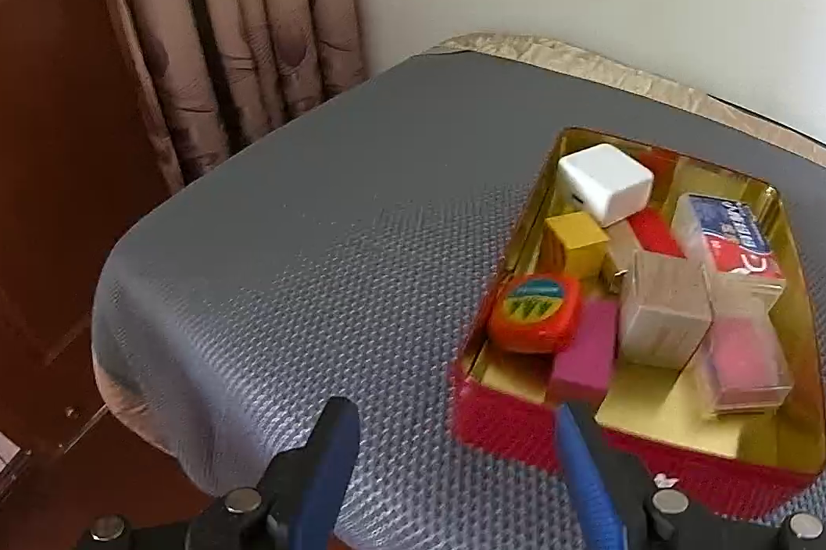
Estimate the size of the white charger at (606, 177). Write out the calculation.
Actual size ≈ 5.7 cm
Opposite edges: (584, 148), (635, 214)
Apparent size = √((635 − 584)² + (214 − 148)²) = 83 px
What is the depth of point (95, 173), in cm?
60.9
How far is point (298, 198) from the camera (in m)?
0.37
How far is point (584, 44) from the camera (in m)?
0.60
